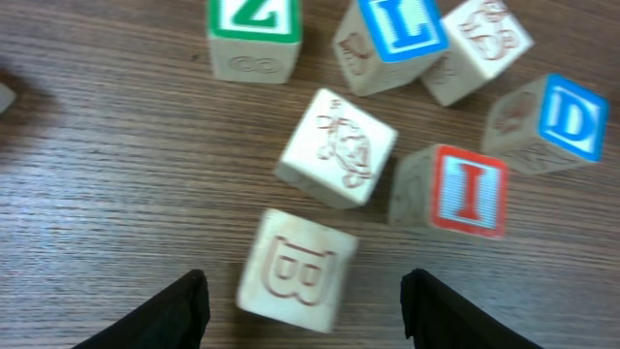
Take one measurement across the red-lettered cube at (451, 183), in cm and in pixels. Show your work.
Actual span ≈ 3.0 cm
Edge pixels: (446, 230), (455, 147)
Span in pixels = √((455 − 446)² + (230 − 147)²) = 83 px
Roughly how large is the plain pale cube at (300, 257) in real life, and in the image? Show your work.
Actual span ≈ 3.0 cm
Edge pixels: (282, 320), (311, 222)
Span in pixels = √((311 − 282)² + (320 − 222)²) = 102 px
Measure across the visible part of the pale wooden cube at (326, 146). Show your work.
Actual span ≈ 3.1 cm
Edge pixels: (296, 130), (379, 176)
Span in pixels = √((379 − 296)² + (176 − 130)²) = 95 px
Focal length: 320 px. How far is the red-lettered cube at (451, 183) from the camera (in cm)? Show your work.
Depth = focal length × actual span ÷ span in pixels = 320 × 3.0 ÷ 83 = 11.6 cm
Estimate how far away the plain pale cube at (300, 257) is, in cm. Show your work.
Depth = focal length × actual span ÷ span in pixels = 320 × 3.0 ÷ 102 = 9.4 cm
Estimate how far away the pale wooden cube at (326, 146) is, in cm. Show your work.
Depth = focal length × actual span ÷ span in pixels = 320 × 3.1 ÷ 95 = 10.4 cm
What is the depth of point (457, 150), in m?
0.112
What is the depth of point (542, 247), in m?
0.147
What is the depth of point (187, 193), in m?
0.121
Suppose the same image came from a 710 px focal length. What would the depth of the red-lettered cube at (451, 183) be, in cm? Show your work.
Depth = focal length × actual span ÷ span in pixels = 710 × 3.0 ÷ 83 = 25.7 cm
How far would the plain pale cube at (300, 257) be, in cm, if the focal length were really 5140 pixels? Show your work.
Depth = focal length × actual span ÷ span in pixels = 5140 × 3.0 ÷ 102 = 151.2 cm
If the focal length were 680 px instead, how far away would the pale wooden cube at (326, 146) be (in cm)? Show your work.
Depth = focal length × actual span ÷ span in pixels = 680 × 3.1 ÷ 95 = 22.2 cm
